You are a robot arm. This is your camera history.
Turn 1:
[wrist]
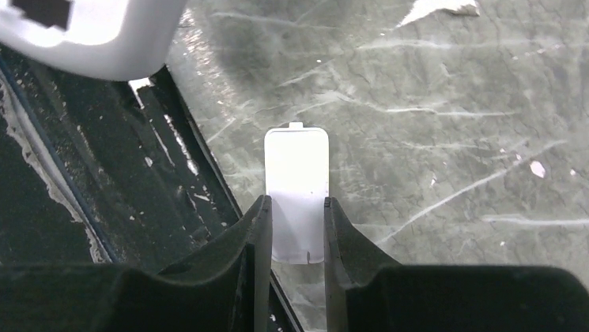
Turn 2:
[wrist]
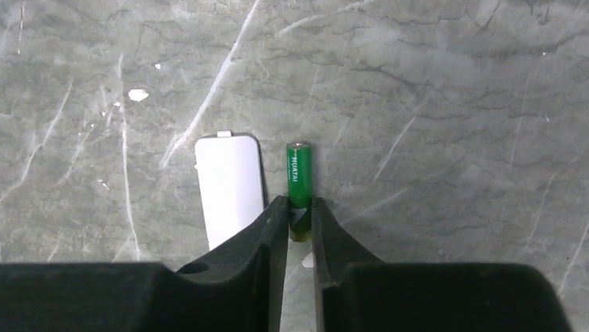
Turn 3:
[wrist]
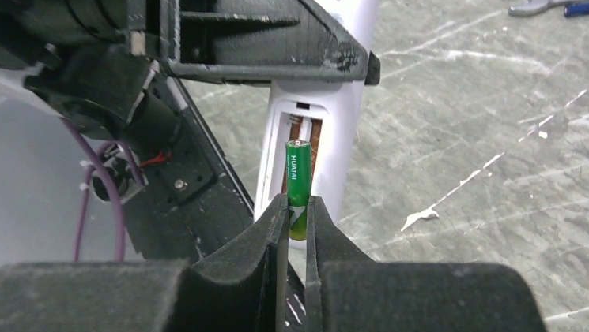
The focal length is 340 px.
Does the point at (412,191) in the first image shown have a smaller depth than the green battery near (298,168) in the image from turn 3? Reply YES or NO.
NO.
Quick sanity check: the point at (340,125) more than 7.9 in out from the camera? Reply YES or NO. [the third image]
NO.
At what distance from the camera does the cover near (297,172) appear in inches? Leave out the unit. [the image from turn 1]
6.0
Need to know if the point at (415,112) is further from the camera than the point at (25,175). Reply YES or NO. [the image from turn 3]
NO.
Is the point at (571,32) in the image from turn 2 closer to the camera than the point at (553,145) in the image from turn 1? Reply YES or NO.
YES.
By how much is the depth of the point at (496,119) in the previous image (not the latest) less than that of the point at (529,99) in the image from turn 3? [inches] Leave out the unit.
7.0
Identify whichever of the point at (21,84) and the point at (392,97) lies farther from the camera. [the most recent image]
point at (392,97)
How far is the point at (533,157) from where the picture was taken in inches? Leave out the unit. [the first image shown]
5.8
